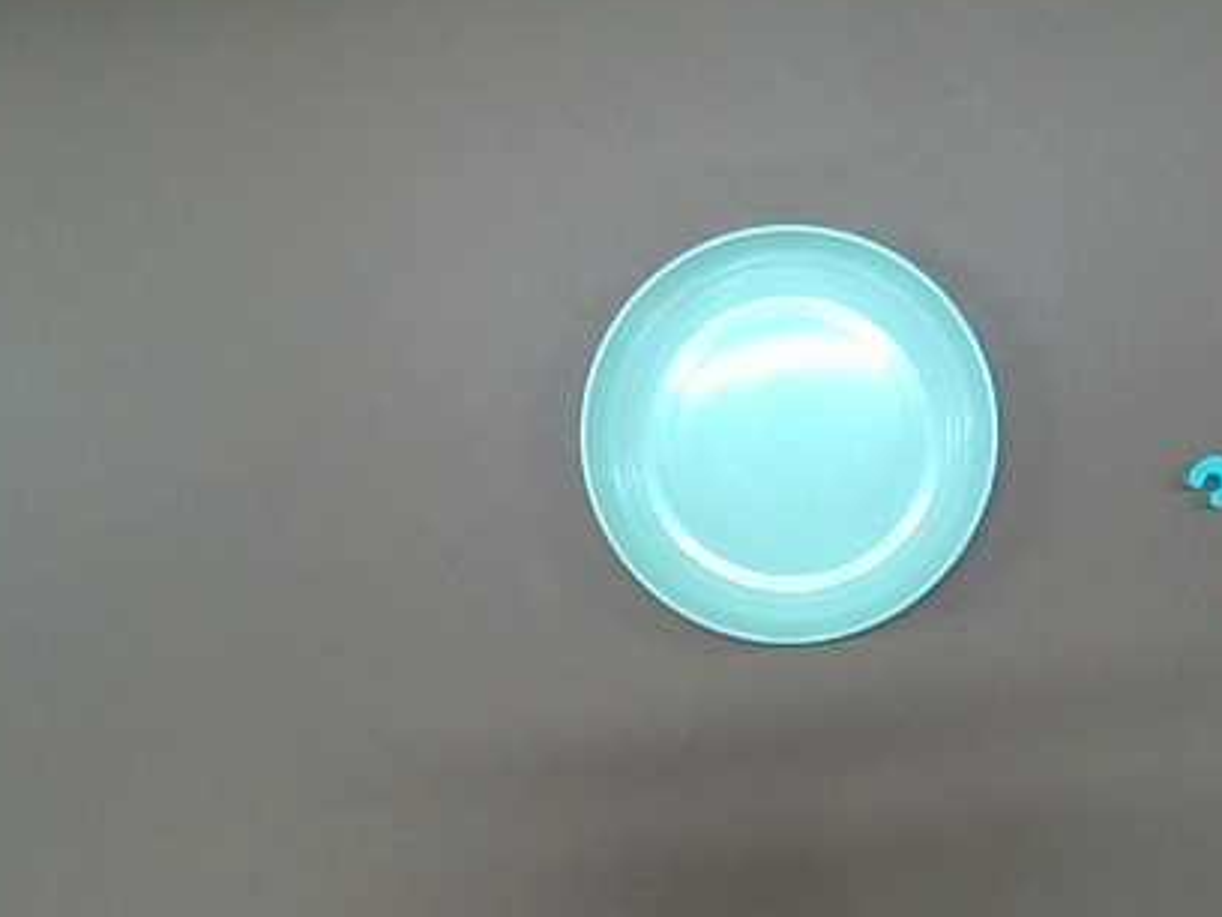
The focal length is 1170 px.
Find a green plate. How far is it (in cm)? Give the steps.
Location: (792, 436)
Edges: (789, 226), (789, 645)
Apparent size = 645 - 226 = 419 px
Real size: about 19.9 cm
Distance from the camera = focal length * real size / apparent size = 1170 * 19.9 / 419 = 55.6 cm
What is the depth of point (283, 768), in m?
0.601
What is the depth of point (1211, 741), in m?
0.574
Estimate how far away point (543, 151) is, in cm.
57.0
